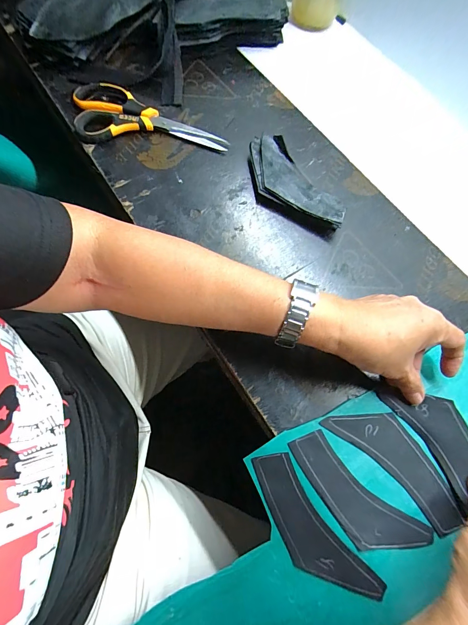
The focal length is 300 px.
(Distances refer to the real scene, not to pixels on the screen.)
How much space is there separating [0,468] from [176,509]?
262 mm

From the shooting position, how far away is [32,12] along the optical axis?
1.371 feet

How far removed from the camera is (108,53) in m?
0.42

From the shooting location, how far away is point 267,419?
0.29 meters

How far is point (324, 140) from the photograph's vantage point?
15.48 inches

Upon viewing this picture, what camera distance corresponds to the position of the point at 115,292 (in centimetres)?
24.7

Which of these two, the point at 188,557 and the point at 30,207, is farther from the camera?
the point at 188,557

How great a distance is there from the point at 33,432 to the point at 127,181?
0.944 ft

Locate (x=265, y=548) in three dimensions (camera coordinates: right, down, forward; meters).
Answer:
(0.029, 0.216, 0.279)

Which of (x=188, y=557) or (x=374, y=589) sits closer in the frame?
(x=374, y=589)

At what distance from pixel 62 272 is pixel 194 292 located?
0.322 ft

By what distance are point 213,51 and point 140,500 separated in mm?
609

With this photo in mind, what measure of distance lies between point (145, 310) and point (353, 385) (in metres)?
0.21

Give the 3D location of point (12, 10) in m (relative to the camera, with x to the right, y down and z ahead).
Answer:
(-0.335, -0.457, 0.461)

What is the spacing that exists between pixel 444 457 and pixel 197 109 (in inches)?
19.14

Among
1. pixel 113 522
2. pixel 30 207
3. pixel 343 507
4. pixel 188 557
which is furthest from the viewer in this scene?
pixel 188 557

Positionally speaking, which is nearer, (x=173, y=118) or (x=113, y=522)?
(x=113, y=522)

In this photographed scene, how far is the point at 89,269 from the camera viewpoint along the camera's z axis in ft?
0.78

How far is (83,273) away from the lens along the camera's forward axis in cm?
23.9

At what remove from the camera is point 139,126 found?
391mm

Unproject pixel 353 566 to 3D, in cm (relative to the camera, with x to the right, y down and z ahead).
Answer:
(10.0, 21.2, 25.5)

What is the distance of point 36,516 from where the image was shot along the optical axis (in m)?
0.18

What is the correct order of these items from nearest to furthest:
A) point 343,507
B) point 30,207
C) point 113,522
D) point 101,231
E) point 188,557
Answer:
point 30,207
point 101,231
point 343,507
point 113,522
point 188,557
